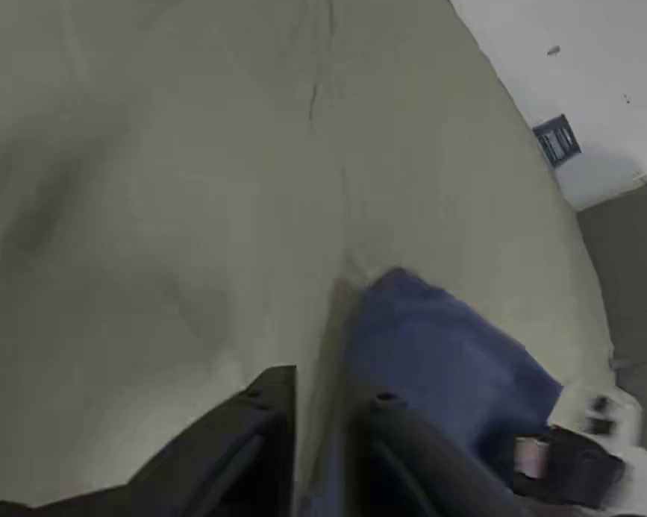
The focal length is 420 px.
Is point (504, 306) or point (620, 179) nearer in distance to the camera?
point (504, 306)

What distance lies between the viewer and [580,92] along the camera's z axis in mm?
1060

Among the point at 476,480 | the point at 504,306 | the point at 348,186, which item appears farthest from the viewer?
the point at 504,306

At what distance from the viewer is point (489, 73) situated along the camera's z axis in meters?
0.915

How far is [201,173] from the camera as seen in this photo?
0.606ft

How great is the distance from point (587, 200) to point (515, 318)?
3.699 feet

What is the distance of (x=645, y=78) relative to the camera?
0.952 meters

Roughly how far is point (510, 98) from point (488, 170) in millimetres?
654

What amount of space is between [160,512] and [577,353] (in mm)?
844

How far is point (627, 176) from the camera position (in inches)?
48.69

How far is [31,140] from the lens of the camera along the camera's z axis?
12.7cm

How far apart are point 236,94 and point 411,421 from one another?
186 mm

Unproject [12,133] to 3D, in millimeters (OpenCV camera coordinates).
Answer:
(-113, -41, 121)

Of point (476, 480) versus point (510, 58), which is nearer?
point (476, 480)

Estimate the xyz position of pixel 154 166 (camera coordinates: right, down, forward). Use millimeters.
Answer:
(-72, -37, 167)

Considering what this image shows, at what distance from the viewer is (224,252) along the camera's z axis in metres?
0.187

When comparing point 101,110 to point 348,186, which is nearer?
point 101,110

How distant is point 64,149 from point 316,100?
0.569 ft

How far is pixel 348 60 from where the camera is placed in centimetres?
31.9

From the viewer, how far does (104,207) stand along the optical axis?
0.486ft

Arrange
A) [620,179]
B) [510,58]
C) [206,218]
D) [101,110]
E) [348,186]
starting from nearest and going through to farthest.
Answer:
[101,110] → [206,218] → [348,186] → [510,58] → [620,179]

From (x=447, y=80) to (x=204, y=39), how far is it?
441 mm

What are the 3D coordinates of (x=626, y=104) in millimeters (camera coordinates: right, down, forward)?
(951, -446, 1037)
